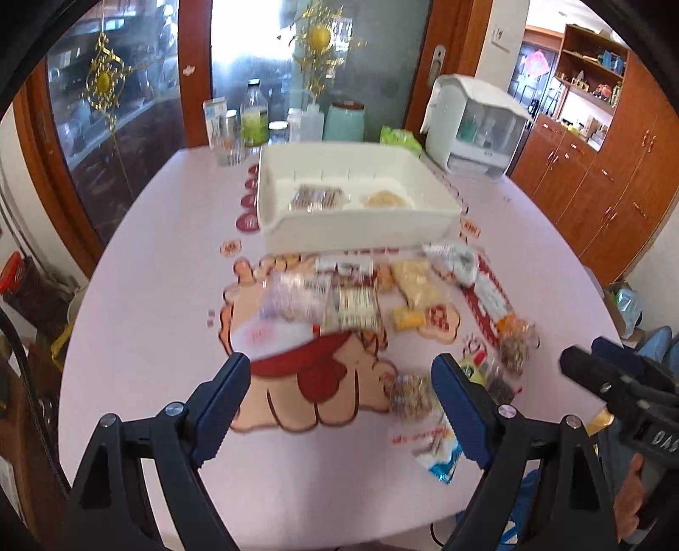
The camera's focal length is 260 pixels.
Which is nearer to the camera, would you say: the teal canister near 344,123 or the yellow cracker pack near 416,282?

The yellow cracker pack is in front.

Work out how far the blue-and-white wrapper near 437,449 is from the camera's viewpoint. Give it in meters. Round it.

Its depth is about 0.23 m.

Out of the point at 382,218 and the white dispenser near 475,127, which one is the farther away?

Farther: the white dispenser near 475,127

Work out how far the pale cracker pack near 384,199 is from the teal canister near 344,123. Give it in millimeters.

It's about 306 mm.

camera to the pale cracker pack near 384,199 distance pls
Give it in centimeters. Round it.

46 cm.

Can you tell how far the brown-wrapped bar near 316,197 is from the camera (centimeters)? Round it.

Roughly 41 cm.

